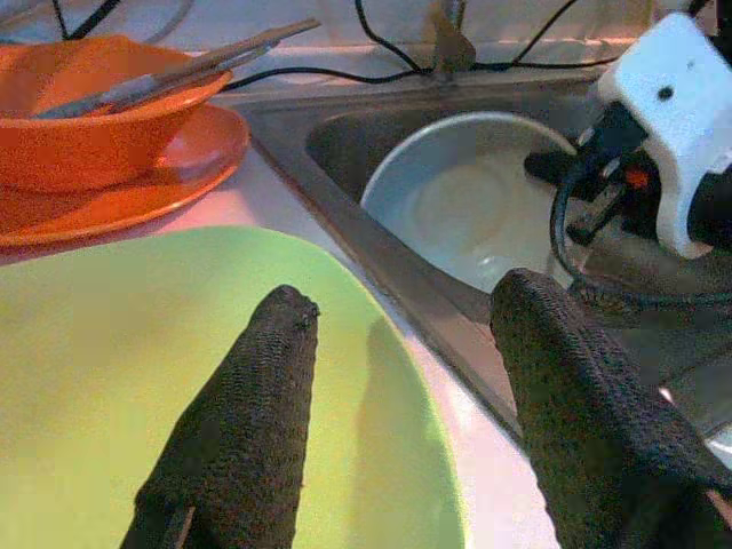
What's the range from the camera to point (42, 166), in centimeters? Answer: About 22.3 centimeters.
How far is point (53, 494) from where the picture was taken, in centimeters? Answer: It's roughly 13.3 centimeters from the lens.
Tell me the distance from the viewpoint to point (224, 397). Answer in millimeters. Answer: Somewhere near 67 millimeters.
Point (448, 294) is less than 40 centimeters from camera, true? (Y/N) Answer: Y
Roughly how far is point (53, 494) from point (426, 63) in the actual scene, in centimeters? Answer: Just about 54.6 centimeters.
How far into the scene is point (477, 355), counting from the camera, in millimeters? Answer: Looks like 196 millimeters.
